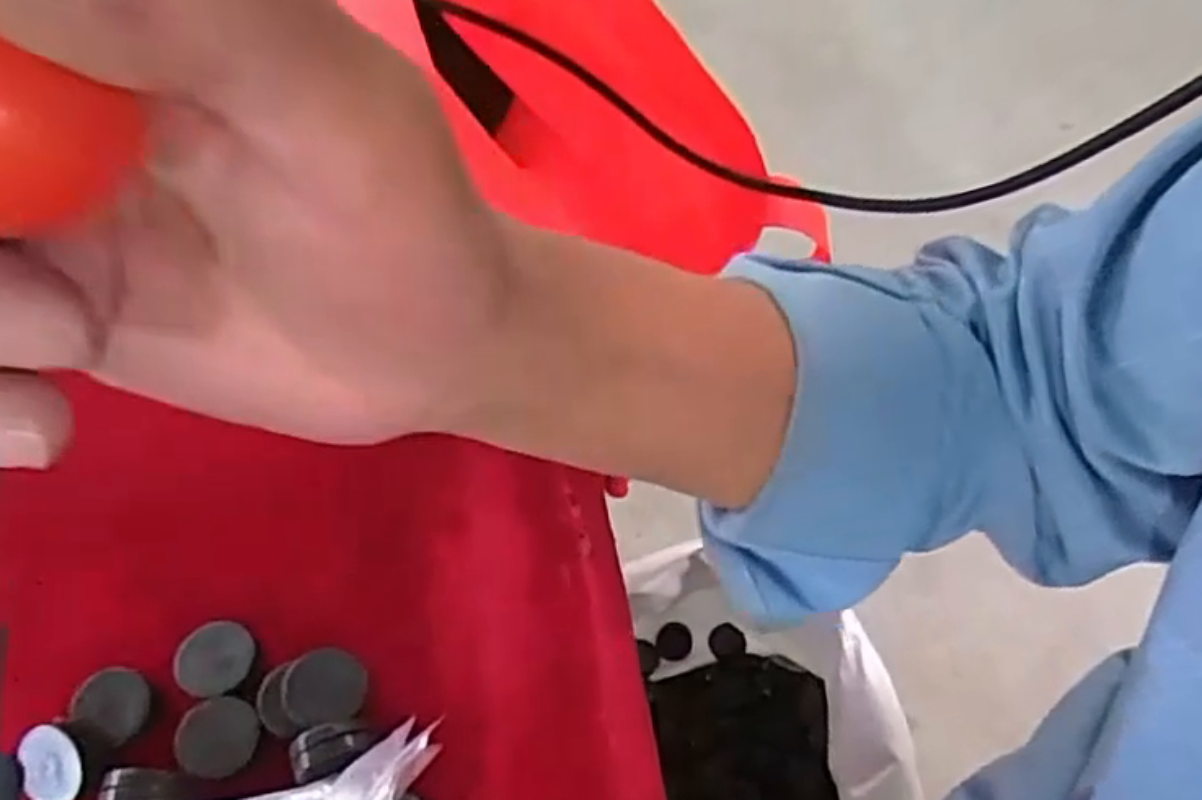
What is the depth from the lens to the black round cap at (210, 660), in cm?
40.8
